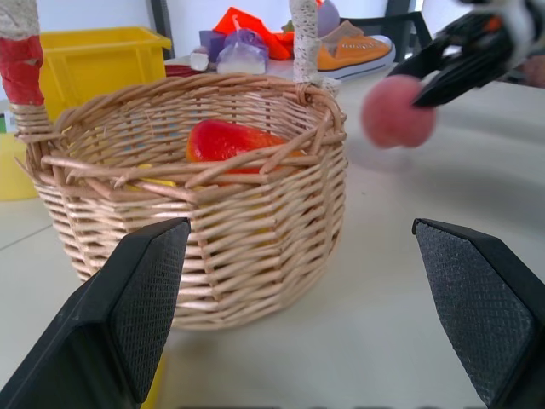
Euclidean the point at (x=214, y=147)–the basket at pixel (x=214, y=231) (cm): 10.3
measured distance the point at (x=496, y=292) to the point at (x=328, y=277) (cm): 16.8
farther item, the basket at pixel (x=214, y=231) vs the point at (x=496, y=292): basket at pixel (x=214, y=231)
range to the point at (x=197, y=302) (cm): 18.1
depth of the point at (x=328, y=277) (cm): 23.1
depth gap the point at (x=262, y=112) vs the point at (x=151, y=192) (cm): 15.0
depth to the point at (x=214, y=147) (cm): 24.4
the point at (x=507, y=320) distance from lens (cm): 6.3
